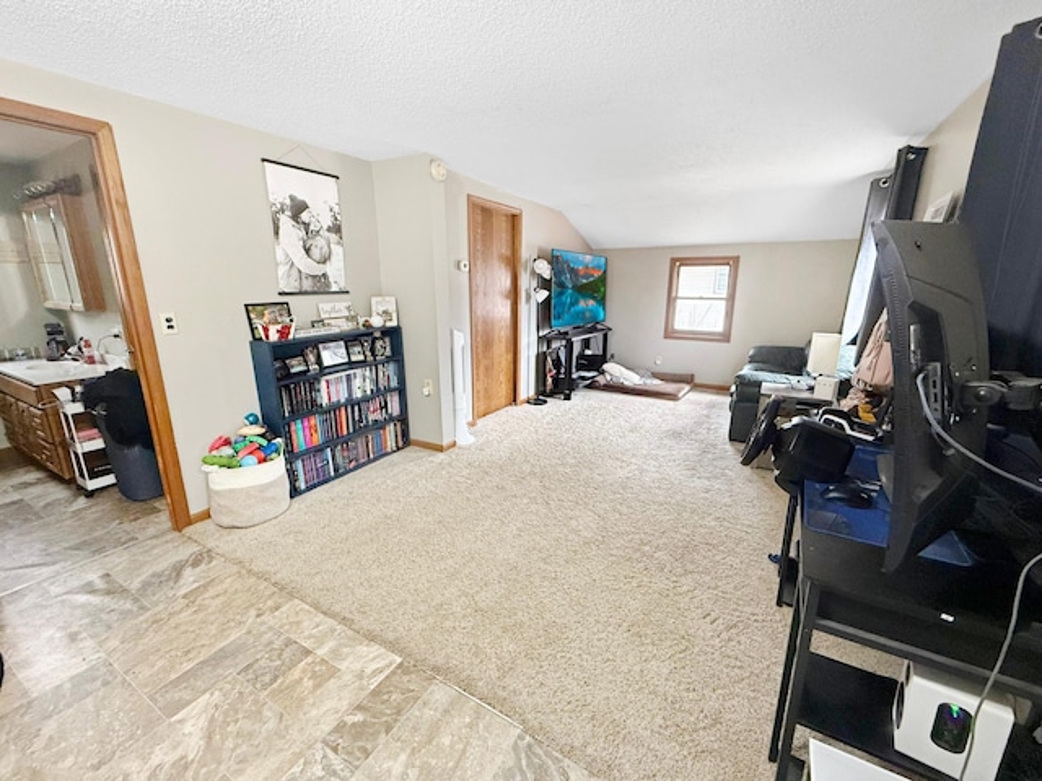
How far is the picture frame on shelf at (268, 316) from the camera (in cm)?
266.6
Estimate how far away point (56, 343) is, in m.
3.353
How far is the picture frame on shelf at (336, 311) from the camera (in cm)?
308.0
